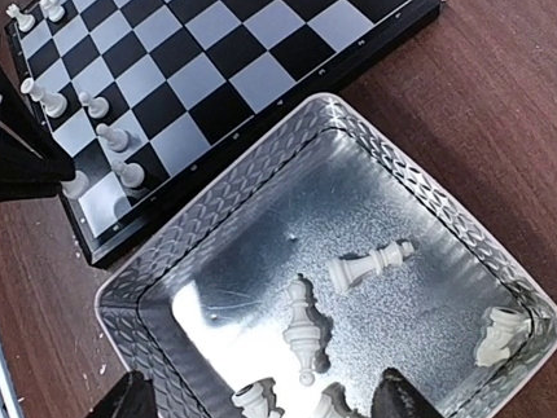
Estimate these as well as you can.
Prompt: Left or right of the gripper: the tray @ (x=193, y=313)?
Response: Left

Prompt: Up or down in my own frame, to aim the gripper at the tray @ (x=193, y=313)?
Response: Down

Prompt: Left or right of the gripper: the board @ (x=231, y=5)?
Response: Left

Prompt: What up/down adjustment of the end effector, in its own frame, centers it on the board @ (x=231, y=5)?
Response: 0.066 m up

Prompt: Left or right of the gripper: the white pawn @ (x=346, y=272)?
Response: Right

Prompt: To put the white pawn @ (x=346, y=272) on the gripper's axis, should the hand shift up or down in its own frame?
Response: Down

